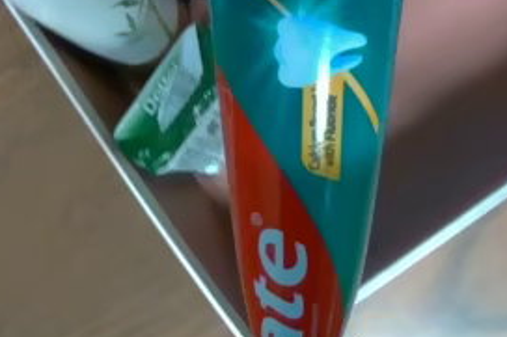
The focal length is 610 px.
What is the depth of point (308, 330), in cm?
6.9
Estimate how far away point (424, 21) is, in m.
0.297
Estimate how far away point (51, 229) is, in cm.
31.5
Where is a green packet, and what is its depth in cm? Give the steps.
Location: (168, 134)
Endpoints: (168, 51), (168, 172)
Size in the image = 172 - 51 = 121 px
True size ≈ 4.5 cm
Depth = focal length · true size / size in the image = 610 · 4.5 / 121 = 22.7 cm
